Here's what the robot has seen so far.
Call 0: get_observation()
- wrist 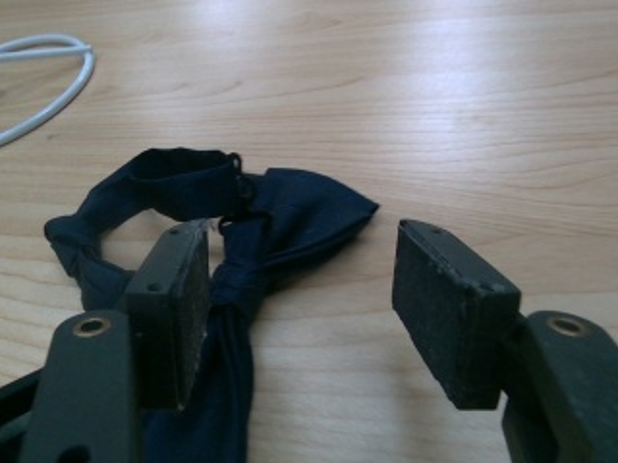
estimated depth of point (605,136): 17.0 cm.
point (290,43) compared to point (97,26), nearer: Point (290,43).
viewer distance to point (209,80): 23.0 cm.
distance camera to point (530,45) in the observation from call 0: 21.2 cm.
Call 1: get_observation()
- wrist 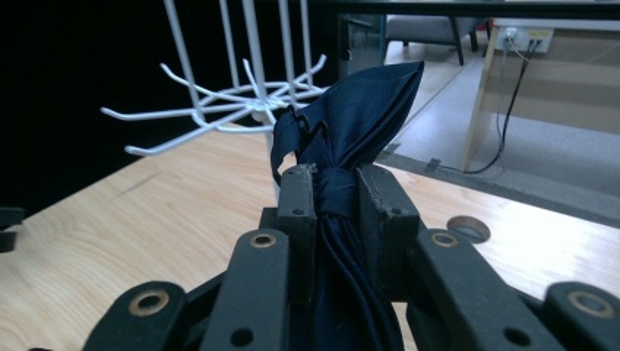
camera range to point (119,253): 39.8 cm.
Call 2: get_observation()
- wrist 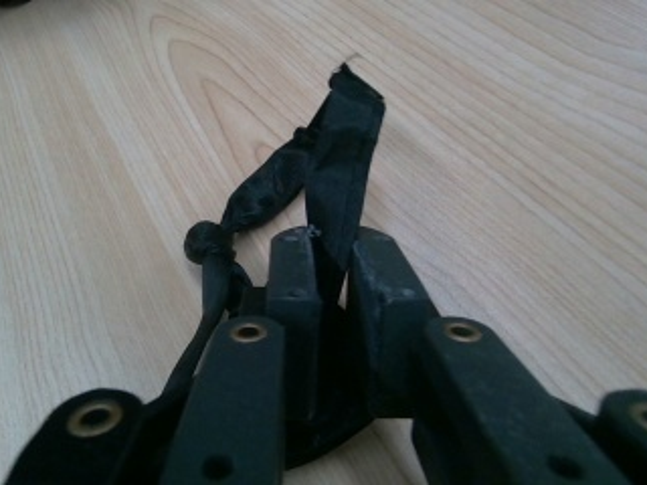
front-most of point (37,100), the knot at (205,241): The knot at (205,241).
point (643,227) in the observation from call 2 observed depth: 12.6 cm.
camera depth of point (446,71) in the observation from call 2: 16.9 cm.
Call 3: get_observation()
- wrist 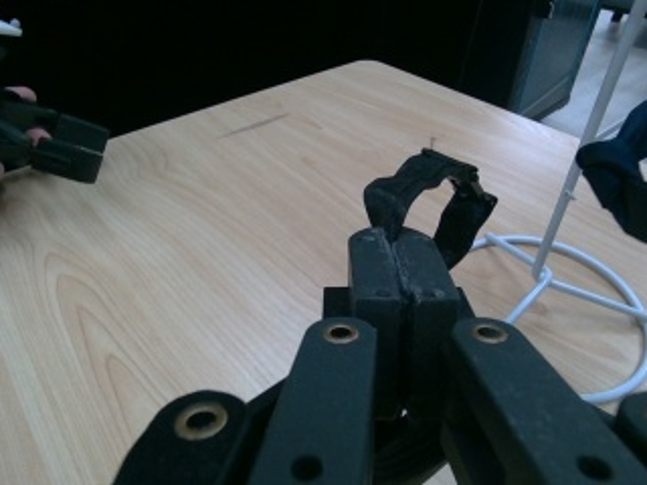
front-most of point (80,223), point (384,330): Point (384,330).
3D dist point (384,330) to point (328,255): 24.1 cm.
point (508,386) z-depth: 5.9 cm.
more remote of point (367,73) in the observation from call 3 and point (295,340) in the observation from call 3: Point (367,73) in the observation from call 3.
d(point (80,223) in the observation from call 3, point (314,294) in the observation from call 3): 20.6 cm.
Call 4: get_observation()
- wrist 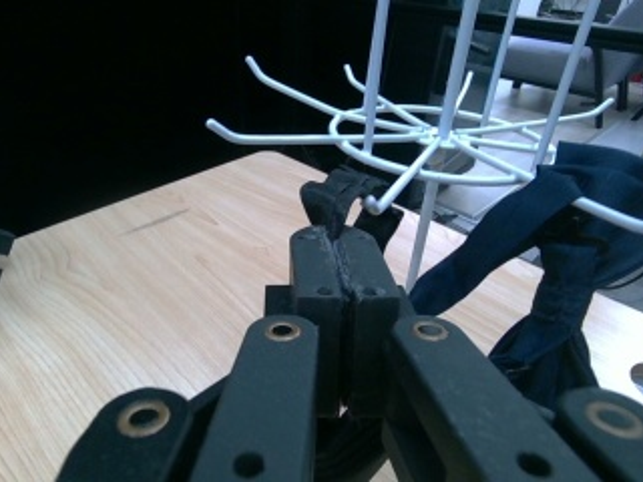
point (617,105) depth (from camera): 298.6 cm.
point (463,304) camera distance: 41.2 cm.
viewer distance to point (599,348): 37.6 cm.
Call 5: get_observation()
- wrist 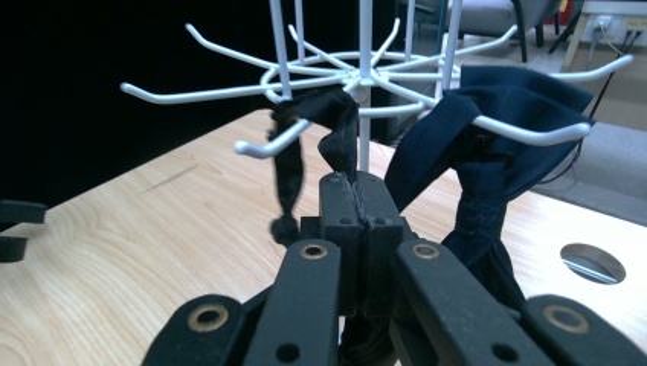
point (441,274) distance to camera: 6.5 cm.
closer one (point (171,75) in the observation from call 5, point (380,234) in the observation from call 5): Point (380,234) in the observation from call 5.
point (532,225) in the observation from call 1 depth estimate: 38.3 cm.
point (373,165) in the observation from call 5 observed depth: 46.2 cm.
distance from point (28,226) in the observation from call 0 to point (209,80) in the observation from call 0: 12.1 cm.
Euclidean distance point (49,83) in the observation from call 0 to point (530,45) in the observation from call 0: 27.6 cm.
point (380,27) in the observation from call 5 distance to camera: 129.9 cm.
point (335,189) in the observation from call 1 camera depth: 9.8 cm.
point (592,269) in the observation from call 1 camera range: 32.7 cm.
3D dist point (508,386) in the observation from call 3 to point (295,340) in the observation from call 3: 21.6 cm.
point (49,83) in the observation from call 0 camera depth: 25.3 cm.
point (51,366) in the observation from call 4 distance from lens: 32.4 cm.
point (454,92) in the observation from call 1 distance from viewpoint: 233.6 cm.
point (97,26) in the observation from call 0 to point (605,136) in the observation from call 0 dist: 32.4 cm.
